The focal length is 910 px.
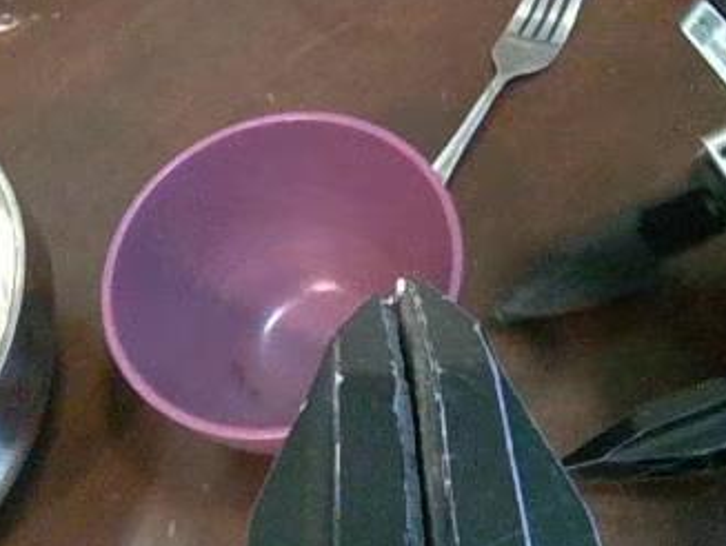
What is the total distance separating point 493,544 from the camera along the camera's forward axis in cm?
7.2

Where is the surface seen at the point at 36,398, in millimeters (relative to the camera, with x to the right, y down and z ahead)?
(-95, 36, 258)

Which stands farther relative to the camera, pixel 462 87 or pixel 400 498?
pixel 462 87

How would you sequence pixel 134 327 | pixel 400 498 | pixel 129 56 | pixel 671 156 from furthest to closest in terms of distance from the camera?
1. pixel 129 56
2. pixel 671 156
3. pixel 134 327
4. pixel 400 498

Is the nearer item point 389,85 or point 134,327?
point 134,327

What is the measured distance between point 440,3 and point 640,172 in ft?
0.394

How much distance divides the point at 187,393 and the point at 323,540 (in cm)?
19.0

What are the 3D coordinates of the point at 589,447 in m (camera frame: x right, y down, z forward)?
(0.062, 0.048, 0.256)

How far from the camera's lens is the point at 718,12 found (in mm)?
202

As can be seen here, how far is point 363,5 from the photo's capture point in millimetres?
385

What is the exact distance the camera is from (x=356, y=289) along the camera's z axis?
290mm

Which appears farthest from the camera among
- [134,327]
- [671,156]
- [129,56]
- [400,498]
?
[129,56]

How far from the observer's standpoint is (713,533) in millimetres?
255

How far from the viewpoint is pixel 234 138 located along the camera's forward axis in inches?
10.40

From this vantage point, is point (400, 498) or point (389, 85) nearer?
point (400, 498)

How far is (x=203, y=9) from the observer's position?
1.311 ft

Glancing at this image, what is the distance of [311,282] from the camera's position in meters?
0.294

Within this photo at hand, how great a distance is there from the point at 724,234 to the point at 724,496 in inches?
3.42

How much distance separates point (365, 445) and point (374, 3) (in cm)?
33.3

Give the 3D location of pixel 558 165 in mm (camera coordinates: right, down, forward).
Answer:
(69, -39, 321)

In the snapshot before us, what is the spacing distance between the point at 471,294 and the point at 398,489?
224 millimetres

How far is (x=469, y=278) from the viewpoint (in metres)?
0.301
